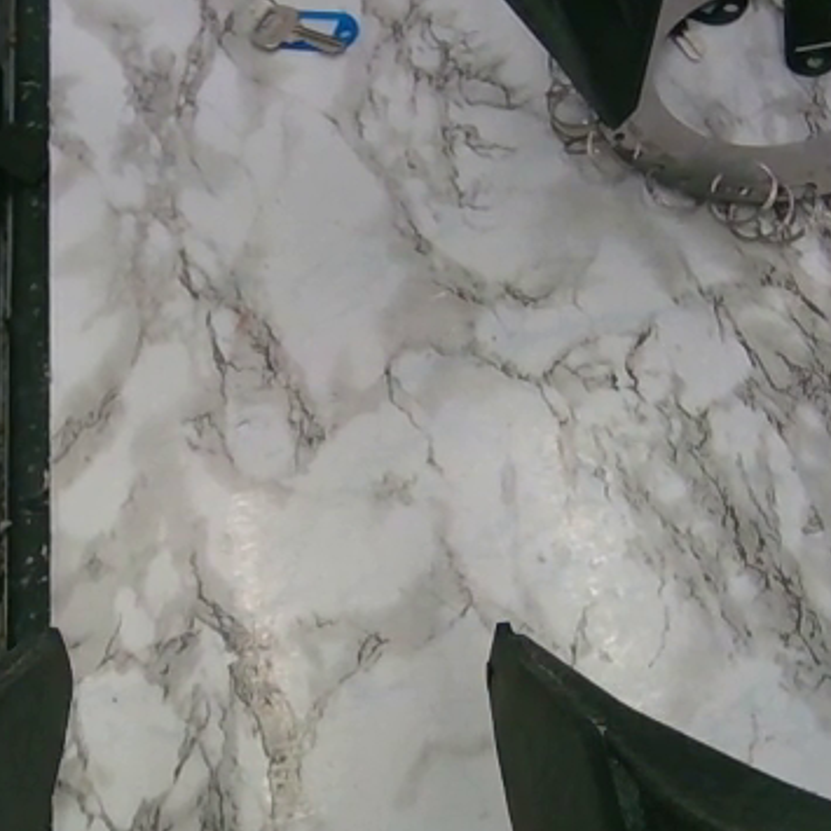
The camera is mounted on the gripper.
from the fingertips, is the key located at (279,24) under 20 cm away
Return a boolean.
false
